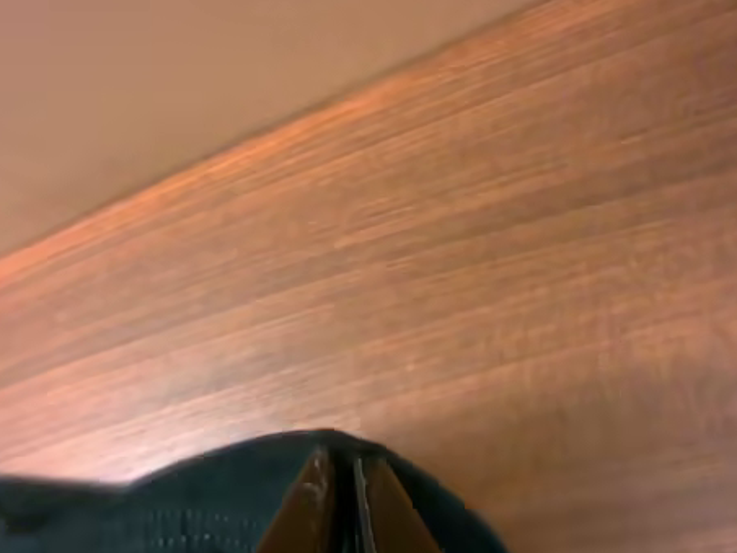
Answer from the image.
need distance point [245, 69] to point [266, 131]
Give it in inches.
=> about 1.8in
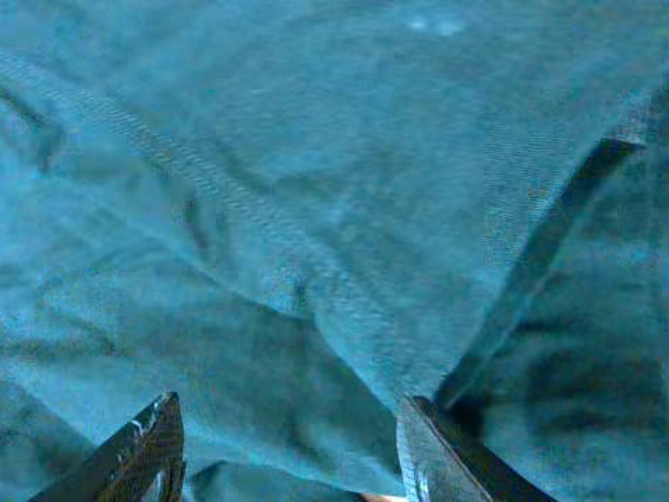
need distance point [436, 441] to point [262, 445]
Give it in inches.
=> about 3.7in
